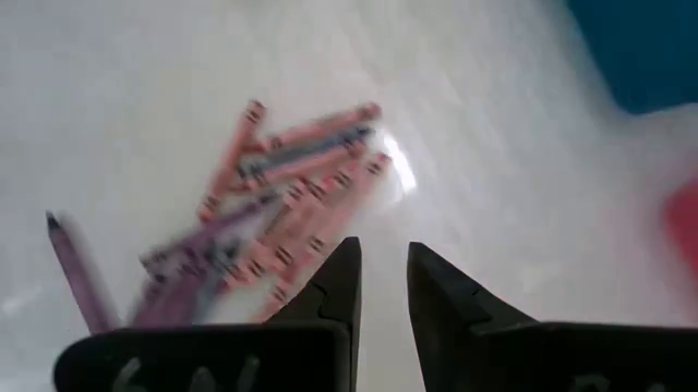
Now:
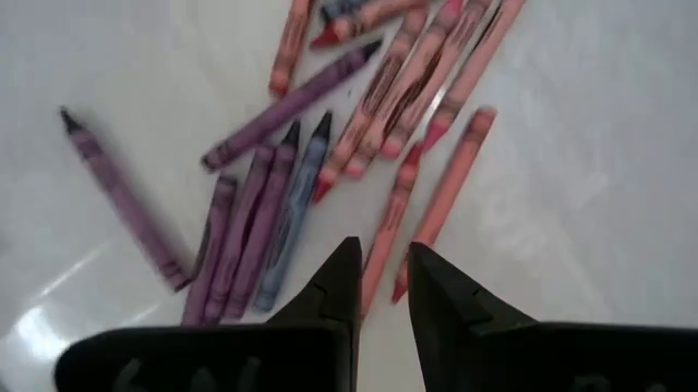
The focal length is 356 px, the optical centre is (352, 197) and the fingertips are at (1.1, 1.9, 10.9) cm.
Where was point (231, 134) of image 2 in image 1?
[166, 246]
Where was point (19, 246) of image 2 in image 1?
out of view
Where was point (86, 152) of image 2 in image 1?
[56, 244]
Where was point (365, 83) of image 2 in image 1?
[265, 219]
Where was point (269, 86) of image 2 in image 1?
[198, 215]
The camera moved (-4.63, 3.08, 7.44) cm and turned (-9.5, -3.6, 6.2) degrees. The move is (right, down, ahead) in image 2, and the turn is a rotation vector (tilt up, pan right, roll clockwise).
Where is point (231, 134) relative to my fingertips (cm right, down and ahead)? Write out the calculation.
Match in image 1: (166, 246)
Lens distortion: small
Corrected for the turn = (166, 246) rotated by (9.5, 3.6, -6.2) degrees = (199, 204)
Parallax in y = 204 - 134 = 70 px
Pixels from centre = 204 - 197 = 7 px
Depth = (focal length × move down - pixels from centre × move ahead) / parallax = (356 × 3.08 - 7 × 7.44) / 70 = (1096.48 - 52.08) / 70 = 1044.4 / 70 = 14.9 cm
Right of the camera = (x - centre x) × depth / focal length = (231 - 352) × 14.9 / 356 = -5.1 cm
Down from the camera = (y - centre y) × depth / focal length = (134 - 197) × 14.9 / 356 = -2.6 cm
From the fingertips = (right, down, depth) - fingertips = (-5.1, -2.6, 14.9) - (1.1, 1.9, 10.9) = (-6.2, -4.5, 4.0) cm
Between the fingers? no
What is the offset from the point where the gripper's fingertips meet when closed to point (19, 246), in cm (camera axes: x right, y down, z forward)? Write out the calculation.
Match in image 1: out of view, so can't triangulate
Depth ≈ 15.5 cm
Right of the camera ≈ -14.7 cm
Down from the camera ≈ 2.2 cm
From the fingertips = (right, down, depth) - fingertips = (-14.7, 2.2, 15.5) - (1.1, 1.9, 10.9) = (-15.8, 0.3, 4.6) cm
Between the fingers? no
